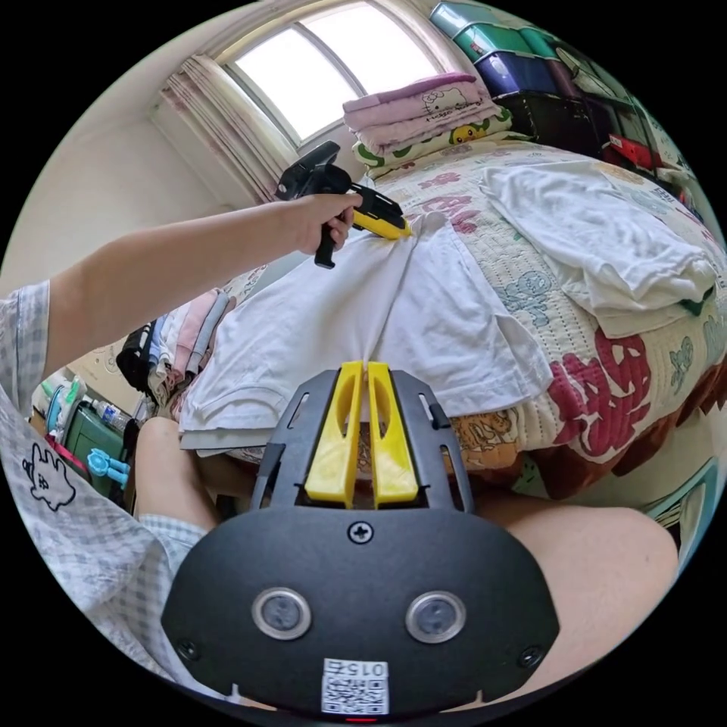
Estimate how far the spot at column 391, row 466 lies from the spot at column 374, row 303 in the physical scene. (Unit: centimeters) Tell me briefly. Estimated: 20.8 centimetres.
Need the closer of the spot at column 391, row 466 and the spot at column 535, row 407 to the camera. Answer in a sentence. The spot at column 391, row 466 is closest.
How distant is the spot at column 476, row 365 from the spot at column 535, row 407? (Unit: centimeters) Tell me briefly. Close to 6.1 centimetres.
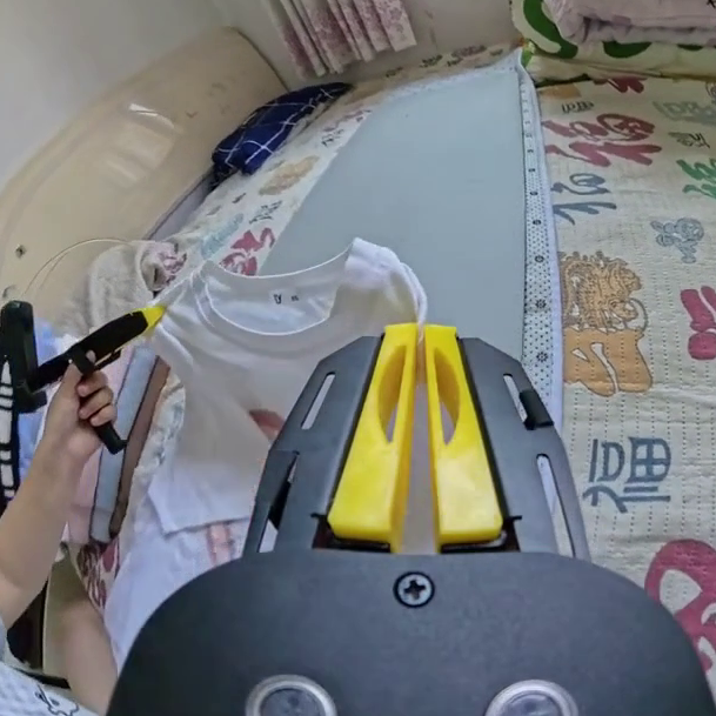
Estimate how far the spot at column 306, row 171 lies from the spot at column 658, row 89 in the physical scene. (Unit: centimeters) Tell me briefly. Estimated: 87.4 centimetres.
Need the closer of the spot at column 638, row 541 and the spot at column 532, row 88 to the camera. Answer in a sentence. The spot at column 638, row 541 is closest.
How distant is the spot at column 211, row 246 from the spot at column 638, row 541? (Unit: centimeters) Tell me briefly. Close to 97.1 centimetres.
